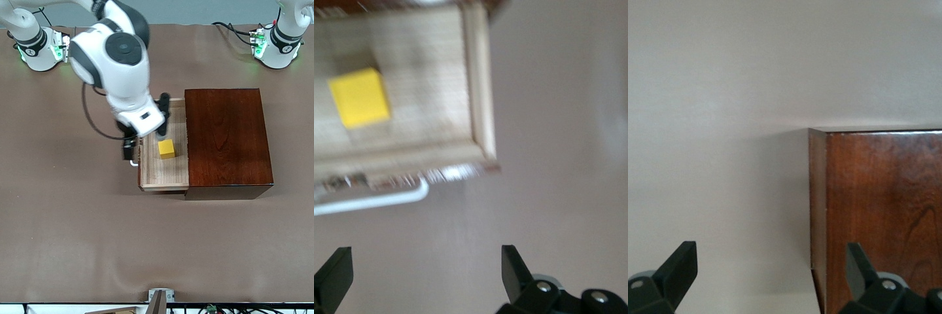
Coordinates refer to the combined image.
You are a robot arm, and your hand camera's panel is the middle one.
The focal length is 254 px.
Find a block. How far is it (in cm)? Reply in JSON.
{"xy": [360, 97], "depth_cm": 26.0}
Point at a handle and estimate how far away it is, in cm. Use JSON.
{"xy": [358, 203], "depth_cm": 30.7}
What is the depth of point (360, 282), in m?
0.47
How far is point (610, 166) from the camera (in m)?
0.48
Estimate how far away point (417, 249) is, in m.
0.47
